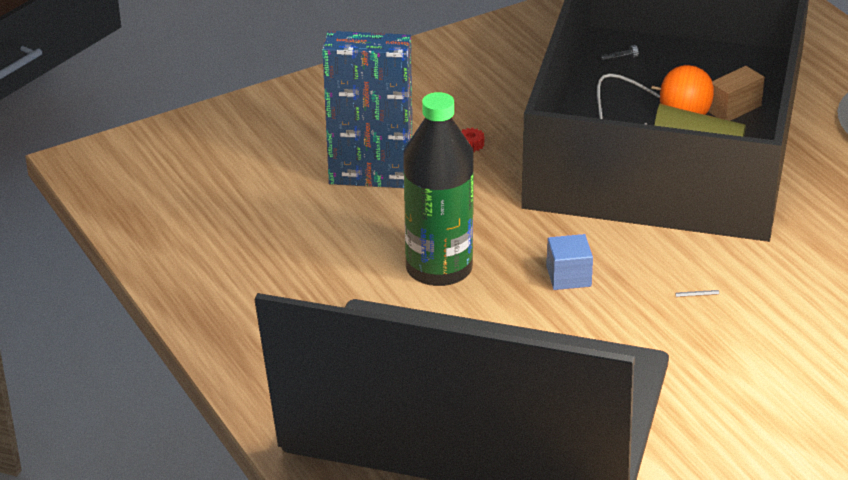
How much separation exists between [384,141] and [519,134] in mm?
187

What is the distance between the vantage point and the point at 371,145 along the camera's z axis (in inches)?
83.69

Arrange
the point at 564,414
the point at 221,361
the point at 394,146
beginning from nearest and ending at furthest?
the point at 564,414 → the point at 221,361 → the point at 394,146

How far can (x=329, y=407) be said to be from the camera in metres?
1.765

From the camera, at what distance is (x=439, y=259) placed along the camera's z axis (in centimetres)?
200.3

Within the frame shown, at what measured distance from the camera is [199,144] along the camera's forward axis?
87.61 inches

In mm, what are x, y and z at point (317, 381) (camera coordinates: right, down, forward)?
(-92, 122, 1743)

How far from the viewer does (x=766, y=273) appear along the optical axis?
6.675 feet

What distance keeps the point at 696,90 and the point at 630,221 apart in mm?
191

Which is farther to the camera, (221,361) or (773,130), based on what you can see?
(773,130)

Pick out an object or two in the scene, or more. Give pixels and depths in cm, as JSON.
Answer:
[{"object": "bottle", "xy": [438, 197], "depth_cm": 195.6}, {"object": "laptop", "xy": [454, 393], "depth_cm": 170.5}]

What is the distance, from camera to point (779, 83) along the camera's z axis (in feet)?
7.567

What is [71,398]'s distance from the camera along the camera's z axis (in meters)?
2.972

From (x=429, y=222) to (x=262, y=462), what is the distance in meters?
0.306

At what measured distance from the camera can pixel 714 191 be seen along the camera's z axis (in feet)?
6.740

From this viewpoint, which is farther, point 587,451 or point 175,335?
point 175,335

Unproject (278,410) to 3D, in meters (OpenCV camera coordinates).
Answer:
(-0.129, 0.151, 1.788)

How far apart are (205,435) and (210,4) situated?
3.967 ft
